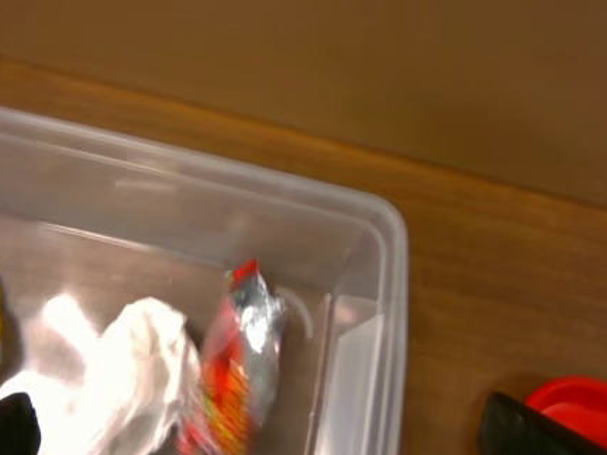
Give me the side offset to the white tissue located at <107, 417>, measured from the fingertips. Answer: Left by 7.7 centimeters
fingertips to the white tissue located at <107, 417>, forward component along the gripper's axis only? Answer: 9.9 centimeters
Which one, up or down in the camera frame, makes the tool point straight at the white tissue located at <107, 417>? Answer: Down
